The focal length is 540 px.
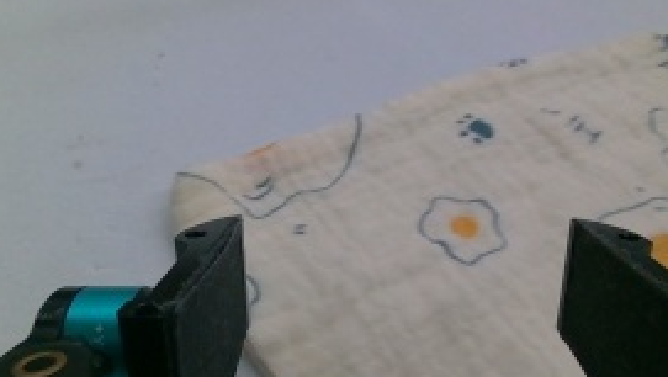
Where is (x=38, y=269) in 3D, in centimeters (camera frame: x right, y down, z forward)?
(-7.9, 2.2, 14.5)

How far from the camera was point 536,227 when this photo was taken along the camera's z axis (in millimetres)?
183

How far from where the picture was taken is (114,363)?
7.3cm

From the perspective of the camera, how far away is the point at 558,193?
7.75 inches

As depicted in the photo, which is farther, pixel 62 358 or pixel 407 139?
pixel 407 139

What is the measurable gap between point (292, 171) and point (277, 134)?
0.061 ft

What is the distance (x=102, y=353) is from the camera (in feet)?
0.239

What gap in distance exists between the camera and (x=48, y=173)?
167 millimetres

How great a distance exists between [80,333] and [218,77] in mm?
151

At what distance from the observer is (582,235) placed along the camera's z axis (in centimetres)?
9.5

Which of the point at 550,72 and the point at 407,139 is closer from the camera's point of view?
the point at 407,139

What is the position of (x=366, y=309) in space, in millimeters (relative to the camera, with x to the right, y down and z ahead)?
(9, 35, 151)

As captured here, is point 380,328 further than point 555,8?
No

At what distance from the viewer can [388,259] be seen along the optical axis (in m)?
0.164

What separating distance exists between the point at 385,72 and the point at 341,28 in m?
0.035

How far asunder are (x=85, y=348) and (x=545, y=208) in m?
0.164

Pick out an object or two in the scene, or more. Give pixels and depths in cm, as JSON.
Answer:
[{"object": "cloth", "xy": [518, 218], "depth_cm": 18.5}]

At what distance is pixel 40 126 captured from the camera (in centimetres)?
18.0
